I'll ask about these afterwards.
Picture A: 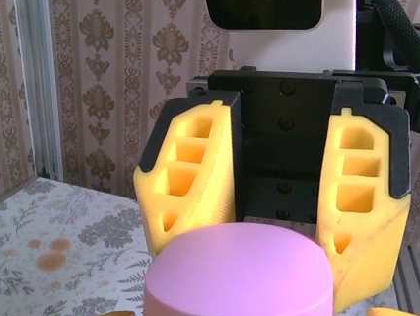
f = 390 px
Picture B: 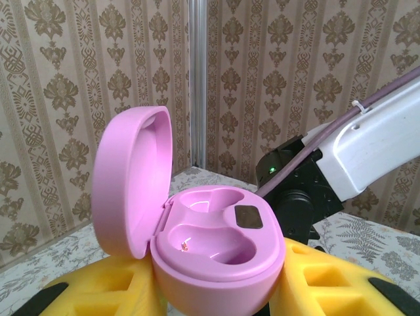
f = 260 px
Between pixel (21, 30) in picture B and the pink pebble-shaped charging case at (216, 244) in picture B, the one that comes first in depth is the pink pebble-shaped charging case at (216, 244) in picture B.
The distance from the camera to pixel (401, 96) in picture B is 20.3cm.
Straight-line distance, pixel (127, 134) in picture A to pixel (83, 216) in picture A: 18.8cm.
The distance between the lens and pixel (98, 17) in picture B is 54.1cm.
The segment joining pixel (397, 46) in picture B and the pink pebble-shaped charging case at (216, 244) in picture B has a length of 65.9cm.
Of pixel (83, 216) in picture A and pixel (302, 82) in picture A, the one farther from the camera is pixel (83, 216) in picture A.
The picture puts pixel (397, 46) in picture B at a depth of 53.9cm.
